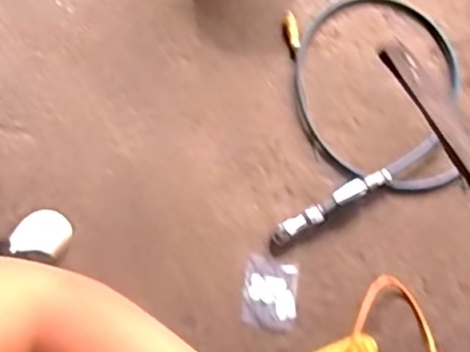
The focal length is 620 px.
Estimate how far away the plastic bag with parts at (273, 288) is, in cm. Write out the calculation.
Opposite edges: (270, 258), (270, 330)
Physical size ~ 16.8 cm
Apparent size = 330 - 258 = 72 px
Distance = focal length * physical size / apparent size = 620 * 16.8 / 72 = 144.7 cm
